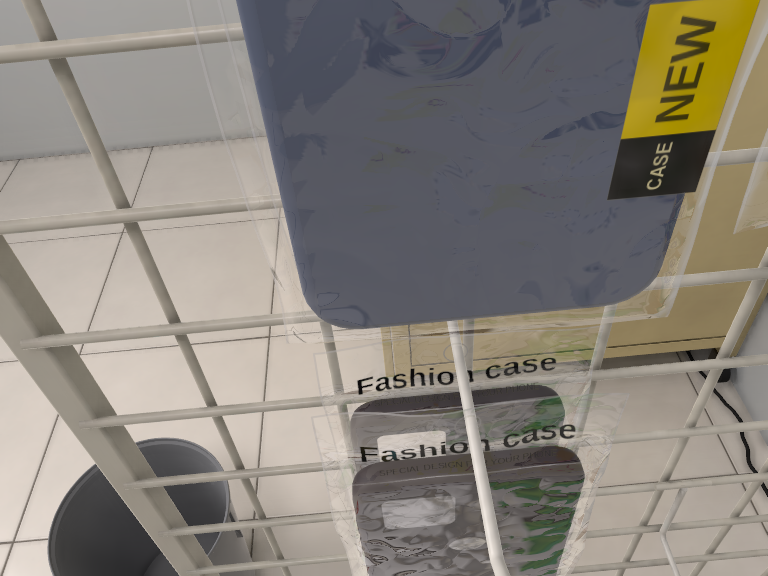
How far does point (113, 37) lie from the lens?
0.153 meters

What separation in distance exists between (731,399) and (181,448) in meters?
1.012

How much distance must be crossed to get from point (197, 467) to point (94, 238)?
994mm

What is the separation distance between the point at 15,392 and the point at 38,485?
260mm

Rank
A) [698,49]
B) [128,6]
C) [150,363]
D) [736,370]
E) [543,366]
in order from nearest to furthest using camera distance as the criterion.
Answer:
1. [698,49]
2. [543,366]
3. [736,370]
4. [150,363]
5. [128,6]

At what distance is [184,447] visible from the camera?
3.107 feet

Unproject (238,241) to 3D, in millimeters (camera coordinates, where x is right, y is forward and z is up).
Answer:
(-381, 1682, 122)

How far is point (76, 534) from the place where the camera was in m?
0.908

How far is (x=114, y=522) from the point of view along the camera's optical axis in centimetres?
98.6

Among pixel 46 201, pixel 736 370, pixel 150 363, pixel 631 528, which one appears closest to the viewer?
pixel 631 528

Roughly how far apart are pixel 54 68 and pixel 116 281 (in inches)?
61.41

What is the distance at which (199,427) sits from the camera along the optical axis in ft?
4.199

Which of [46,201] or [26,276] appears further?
[46,201]

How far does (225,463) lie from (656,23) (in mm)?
1229

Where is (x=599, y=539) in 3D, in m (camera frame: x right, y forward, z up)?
(0.358, 1.066, -0.417)

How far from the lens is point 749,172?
3.045 feet

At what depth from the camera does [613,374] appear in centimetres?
25.9

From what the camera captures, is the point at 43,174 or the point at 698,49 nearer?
the point at 698,49

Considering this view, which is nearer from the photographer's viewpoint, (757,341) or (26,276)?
(26,276)

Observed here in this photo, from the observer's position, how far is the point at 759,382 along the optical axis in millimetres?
1170

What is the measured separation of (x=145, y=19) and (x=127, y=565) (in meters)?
1.421

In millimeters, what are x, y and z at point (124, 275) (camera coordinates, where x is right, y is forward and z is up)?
(-654, 1619, 31)

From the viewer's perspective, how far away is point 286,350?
140.5 cm
